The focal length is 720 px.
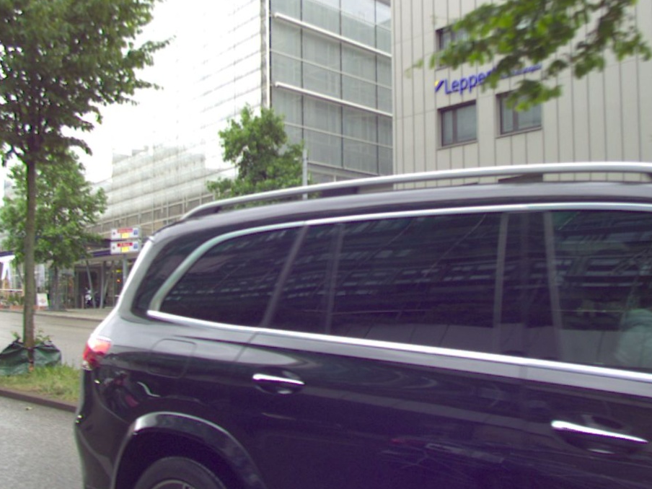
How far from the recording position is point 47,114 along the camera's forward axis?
10.1 m

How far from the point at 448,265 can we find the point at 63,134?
922 cm

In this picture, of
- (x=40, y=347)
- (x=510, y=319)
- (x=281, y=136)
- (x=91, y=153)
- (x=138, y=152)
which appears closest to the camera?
(x=510, y=319)

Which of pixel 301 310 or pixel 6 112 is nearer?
pixel 301 310

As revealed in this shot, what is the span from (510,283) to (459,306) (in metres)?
0.29

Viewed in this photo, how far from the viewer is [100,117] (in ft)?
39.0

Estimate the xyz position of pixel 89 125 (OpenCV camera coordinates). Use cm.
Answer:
(-370, -180, 1121)

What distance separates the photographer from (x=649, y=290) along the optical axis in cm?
286

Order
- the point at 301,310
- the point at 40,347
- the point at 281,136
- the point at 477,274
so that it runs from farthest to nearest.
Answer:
1. the point at 281,136
2. the point at 40,347
3. the point at 301,310
4. the point at 477,274

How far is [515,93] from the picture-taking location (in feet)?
17.9

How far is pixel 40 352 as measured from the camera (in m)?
9.97

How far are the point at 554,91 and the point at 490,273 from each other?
3623 mm

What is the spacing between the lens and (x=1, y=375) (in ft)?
31.6

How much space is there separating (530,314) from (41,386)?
7.92 metres

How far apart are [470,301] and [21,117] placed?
9.60 meters

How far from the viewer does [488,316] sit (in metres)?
2.19

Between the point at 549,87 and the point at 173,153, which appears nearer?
the point at 549,87

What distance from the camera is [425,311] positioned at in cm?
233

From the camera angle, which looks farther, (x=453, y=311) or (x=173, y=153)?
(x=173, y=153)

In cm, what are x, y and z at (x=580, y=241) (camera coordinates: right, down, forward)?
(78, -1, 224)

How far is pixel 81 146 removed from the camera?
10484mm

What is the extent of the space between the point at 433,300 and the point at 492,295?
0.20 meters

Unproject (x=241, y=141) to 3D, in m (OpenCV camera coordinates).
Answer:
(-2.82, -3.35, 24.19)
